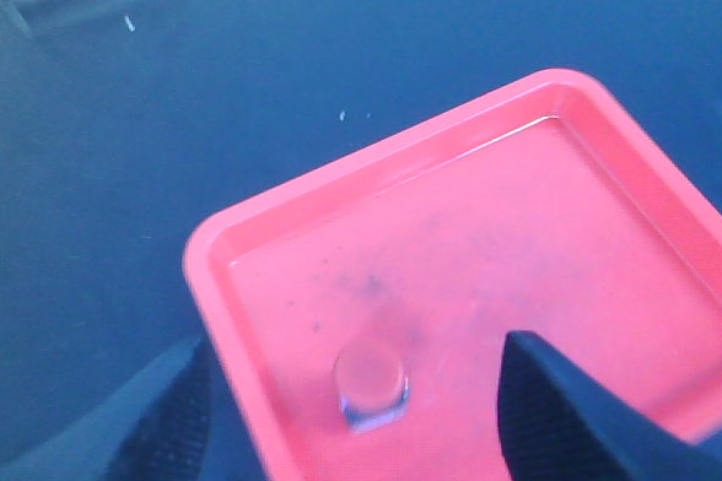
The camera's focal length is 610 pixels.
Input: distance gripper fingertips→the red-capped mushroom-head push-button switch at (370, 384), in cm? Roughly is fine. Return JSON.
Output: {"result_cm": 21}
